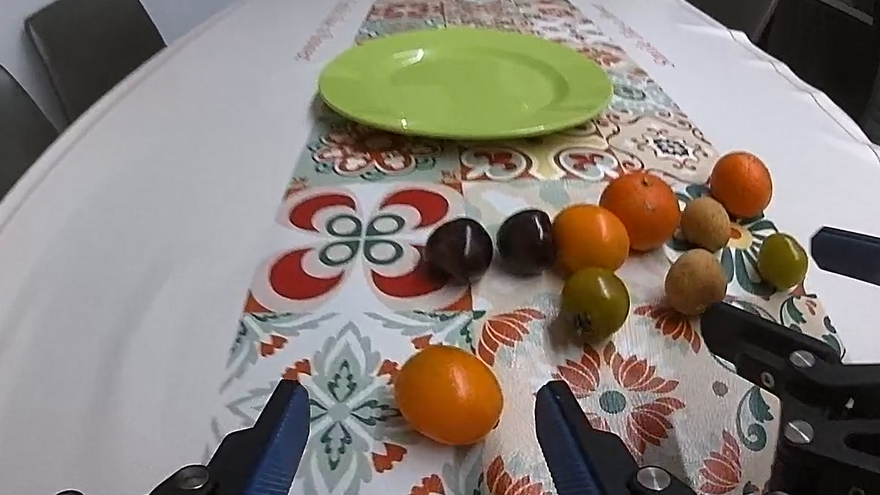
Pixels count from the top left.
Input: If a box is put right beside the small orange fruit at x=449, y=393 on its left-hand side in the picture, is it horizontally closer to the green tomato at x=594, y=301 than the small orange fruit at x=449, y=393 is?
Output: No
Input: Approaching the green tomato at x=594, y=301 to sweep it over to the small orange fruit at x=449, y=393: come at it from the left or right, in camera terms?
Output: Right
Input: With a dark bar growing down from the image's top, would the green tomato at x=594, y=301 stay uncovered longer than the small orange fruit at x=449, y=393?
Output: No
